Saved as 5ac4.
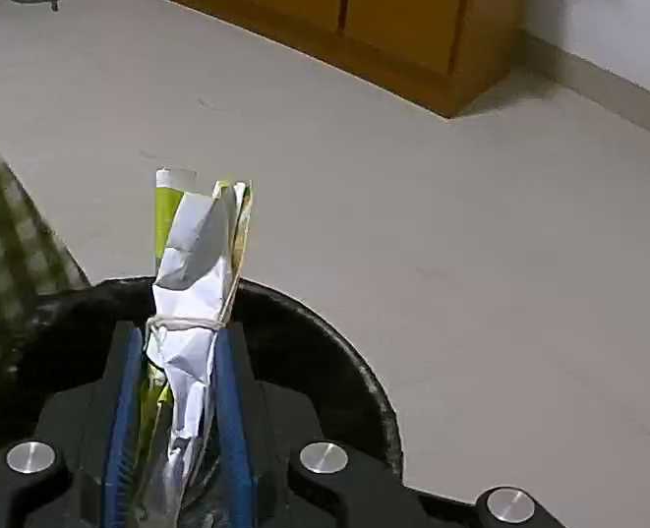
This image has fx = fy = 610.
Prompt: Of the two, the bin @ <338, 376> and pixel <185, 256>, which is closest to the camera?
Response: pixel <185, 256>

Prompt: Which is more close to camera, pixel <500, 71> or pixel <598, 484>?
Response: pixel <598, 484>

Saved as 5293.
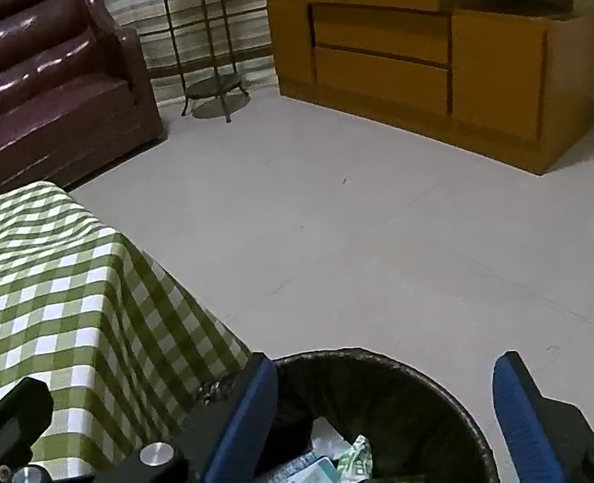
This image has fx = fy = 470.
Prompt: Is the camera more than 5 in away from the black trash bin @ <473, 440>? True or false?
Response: true

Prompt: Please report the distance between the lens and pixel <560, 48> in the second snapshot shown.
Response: 42.4 in

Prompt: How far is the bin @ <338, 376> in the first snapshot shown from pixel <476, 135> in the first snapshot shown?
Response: 47.3 in

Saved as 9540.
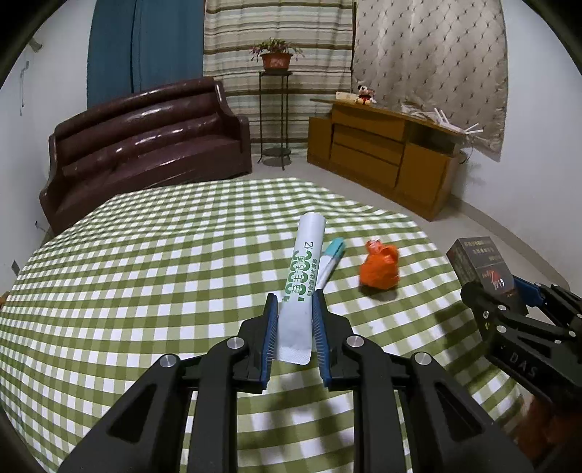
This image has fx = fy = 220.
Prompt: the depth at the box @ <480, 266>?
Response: 4.9 in

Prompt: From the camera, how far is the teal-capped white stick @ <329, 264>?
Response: 8.9 in

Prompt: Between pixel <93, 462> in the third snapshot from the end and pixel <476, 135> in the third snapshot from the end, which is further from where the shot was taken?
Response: pixel <476, 135> in the third snapshot from the end

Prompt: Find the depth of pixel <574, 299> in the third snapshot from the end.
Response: 41.5 in

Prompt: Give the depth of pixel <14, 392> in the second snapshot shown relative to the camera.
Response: 4.5 in

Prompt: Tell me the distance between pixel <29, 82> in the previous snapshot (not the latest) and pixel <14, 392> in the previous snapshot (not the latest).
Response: 86.6 in

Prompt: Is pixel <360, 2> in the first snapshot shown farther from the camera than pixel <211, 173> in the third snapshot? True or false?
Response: false

